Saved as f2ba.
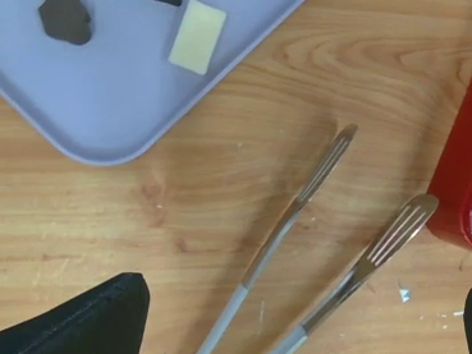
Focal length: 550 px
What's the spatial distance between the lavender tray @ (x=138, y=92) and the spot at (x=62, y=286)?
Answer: 120 millimeters
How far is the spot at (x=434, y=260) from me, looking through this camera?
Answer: 344 millimeters
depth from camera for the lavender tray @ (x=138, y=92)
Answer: 327 millimeters
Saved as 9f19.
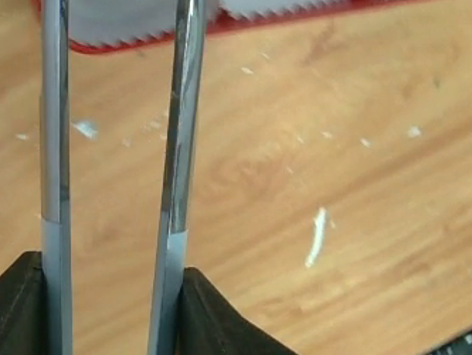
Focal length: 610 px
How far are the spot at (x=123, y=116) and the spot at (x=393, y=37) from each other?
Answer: 133 millimeters
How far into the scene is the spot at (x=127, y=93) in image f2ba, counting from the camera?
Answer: 327 millimeters
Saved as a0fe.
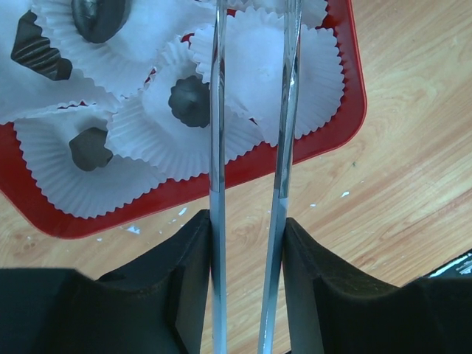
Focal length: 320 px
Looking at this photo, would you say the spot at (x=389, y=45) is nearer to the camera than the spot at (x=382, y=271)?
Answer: Yes
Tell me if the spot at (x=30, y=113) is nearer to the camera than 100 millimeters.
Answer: No
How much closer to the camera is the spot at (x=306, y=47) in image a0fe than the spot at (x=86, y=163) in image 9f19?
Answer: 111 millimeters
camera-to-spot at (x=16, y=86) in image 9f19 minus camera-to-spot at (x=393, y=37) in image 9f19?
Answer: -52 millimeters
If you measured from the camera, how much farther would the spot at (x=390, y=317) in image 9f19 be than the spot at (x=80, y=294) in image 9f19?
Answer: 69 millimeters
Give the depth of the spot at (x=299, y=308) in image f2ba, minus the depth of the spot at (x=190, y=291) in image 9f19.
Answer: 220 millimeters
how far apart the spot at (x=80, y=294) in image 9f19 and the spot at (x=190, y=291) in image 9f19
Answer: 201 millimeters
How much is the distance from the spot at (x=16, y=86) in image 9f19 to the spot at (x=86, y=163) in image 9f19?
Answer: 49 millimeters
